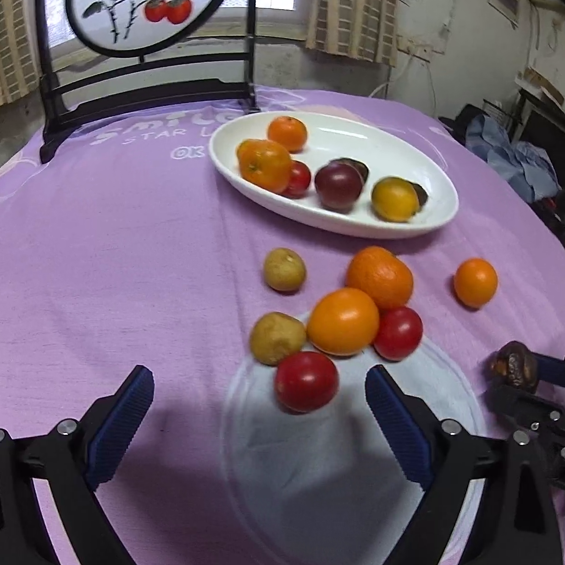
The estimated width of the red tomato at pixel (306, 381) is 0.030m.
